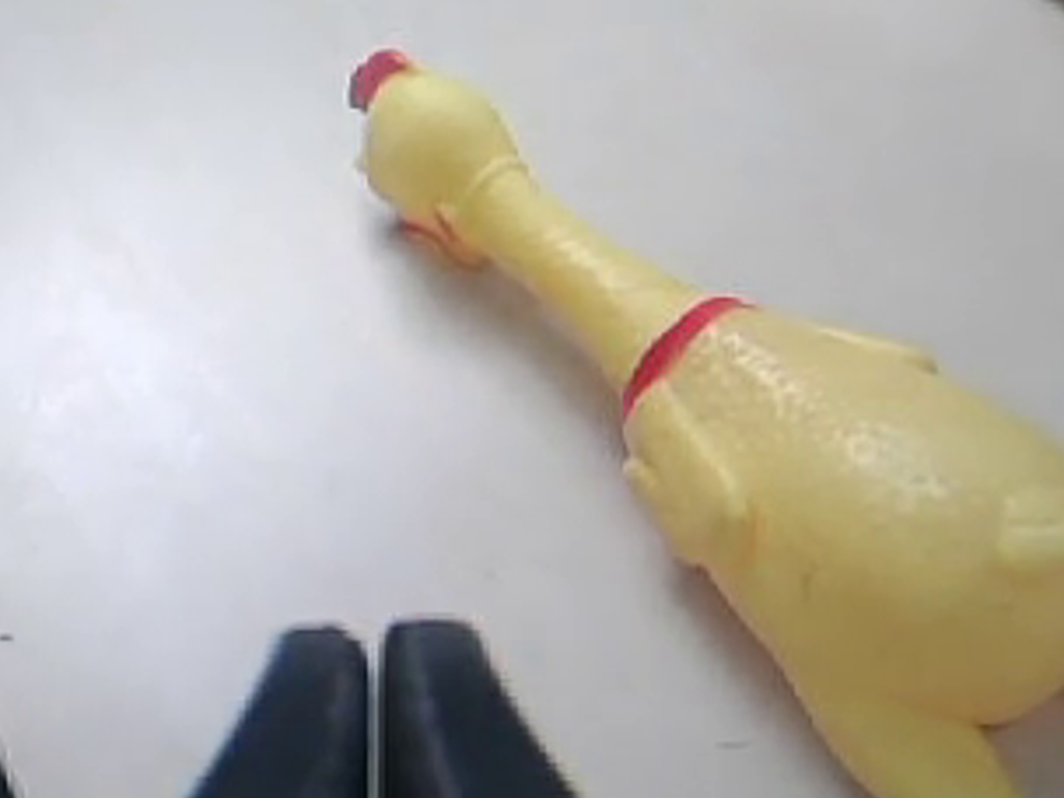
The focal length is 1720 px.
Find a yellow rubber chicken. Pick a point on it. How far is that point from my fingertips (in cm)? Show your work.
Where the fingertips would meet: at (364, 747), depth ~ 12.0 cm
Yellow rubber chicken: at (894, 533), depth ~ 39.5 cm
Forward = object depth - fingertip depth = 39.5 - 12.0 = 27.5 cm
Right of the fingertips ~ 12.0 cm
Down from the fingertips ~ 2.4 cm
Straight-line distance = sqrt(forward**2 + right**2 + down**2) = sqrt(27.5**2 + 12.0**2 + 2.4**2) = 30.1 cm
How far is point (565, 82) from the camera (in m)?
0.610
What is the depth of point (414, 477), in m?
0.498
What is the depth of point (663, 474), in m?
0.447
